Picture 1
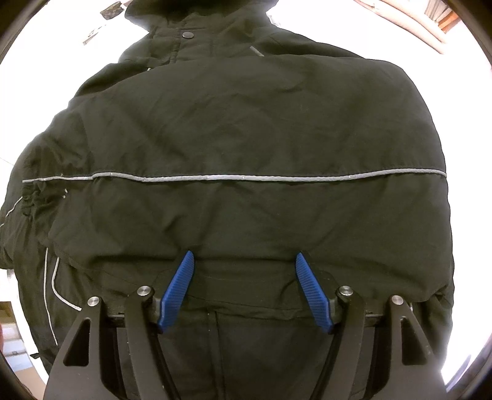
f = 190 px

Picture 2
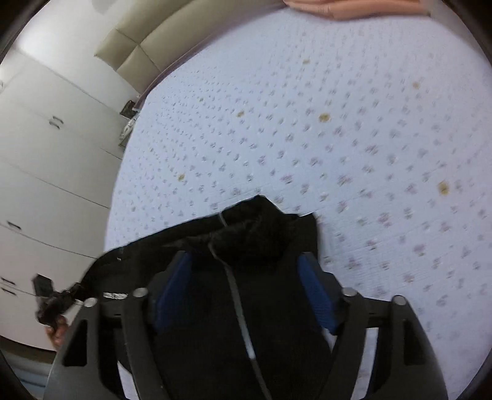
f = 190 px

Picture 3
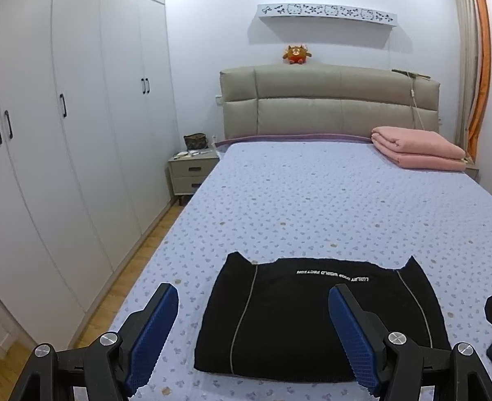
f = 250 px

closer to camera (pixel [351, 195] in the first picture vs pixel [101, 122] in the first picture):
Pixel [351, 195] in the first picture.
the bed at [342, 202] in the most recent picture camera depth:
1.01m.
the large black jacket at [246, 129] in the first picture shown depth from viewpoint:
0.12m.
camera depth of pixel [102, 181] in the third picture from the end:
0.13m.
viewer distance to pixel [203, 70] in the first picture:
0.13m.
